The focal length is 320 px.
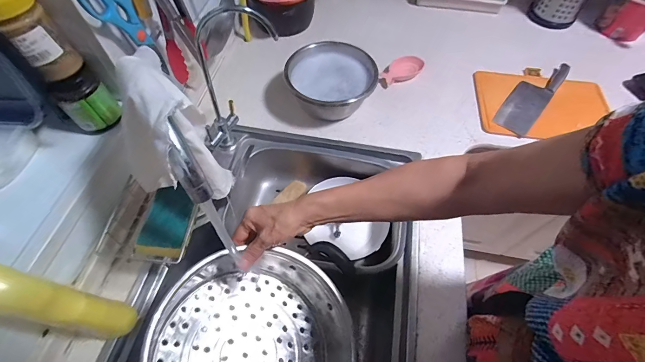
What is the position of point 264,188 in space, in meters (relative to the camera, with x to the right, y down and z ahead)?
(-0.131, 0.017, 0.714)

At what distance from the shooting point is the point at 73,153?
503mm

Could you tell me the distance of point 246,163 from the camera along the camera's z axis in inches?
27.00

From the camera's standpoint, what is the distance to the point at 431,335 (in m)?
0.483

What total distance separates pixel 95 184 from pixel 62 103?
0.125m

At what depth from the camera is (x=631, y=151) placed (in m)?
0.213

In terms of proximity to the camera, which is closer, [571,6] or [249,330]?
[249,330]

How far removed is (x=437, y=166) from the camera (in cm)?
37.3

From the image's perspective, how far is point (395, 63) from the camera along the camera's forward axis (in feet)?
2.573

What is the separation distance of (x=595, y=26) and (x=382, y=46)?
1.886 ft

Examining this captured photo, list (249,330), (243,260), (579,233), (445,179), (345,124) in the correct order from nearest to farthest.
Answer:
(579,233) < (445,179) < (243,260) < (249,330) < (345,124)

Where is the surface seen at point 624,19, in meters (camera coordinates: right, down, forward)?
(0.798, -0.428, 0.836)

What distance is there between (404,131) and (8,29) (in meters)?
0.646

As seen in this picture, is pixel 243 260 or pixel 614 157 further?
pixel 243 260

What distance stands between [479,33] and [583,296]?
905 mm

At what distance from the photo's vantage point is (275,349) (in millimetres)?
463

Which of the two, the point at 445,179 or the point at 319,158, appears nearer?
the point at 445,179

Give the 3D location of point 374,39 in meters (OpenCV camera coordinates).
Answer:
(0.166, -0.454, 1.012)

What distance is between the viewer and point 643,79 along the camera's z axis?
0.762 meters

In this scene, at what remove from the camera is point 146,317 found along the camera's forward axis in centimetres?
49.5

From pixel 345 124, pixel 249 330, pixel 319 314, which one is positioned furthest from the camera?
pixel 345 124

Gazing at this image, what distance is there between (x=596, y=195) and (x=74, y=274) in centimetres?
63.8

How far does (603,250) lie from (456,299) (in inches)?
10.57
